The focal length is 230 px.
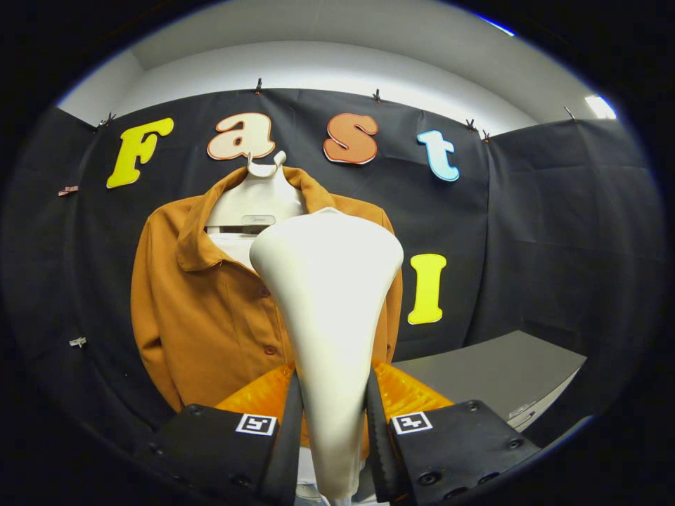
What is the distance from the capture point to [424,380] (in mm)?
379

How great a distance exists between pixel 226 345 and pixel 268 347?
0.058 metres

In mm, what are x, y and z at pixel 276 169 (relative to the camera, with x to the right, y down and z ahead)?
(-85, -137, 299)

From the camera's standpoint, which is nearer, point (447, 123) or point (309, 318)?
point (309, 318)

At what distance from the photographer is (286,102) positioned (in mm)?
678

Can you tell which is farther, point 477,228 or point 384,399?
point 477,228

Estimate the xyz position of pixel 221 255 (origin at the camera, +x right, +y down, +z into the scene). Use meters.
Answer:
(-0.142, 0.002, 0.256)

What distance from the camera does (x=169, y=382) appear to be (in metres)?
0.234

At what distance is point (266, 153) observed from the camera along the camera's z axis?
675mm

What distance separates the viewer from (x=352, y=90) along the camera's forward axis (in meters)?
0.764

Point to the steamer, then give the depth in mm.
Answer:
(330,309), 110 mm

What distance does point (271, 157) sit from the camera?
67.7 cm

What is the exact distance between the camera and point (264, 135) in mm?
672

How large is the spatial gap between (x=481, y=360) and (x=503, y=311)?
625mm

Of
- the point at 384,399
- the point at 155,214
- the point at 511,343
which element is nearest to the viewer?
the point at 384,399

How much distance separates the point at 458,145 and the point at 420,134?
0.237m

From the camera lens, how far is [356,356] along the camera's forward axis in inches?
4.14

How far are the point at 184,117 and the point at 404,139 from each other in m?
0.890

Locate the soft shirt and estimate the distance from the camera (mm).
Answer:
(196, 316), 249 mm
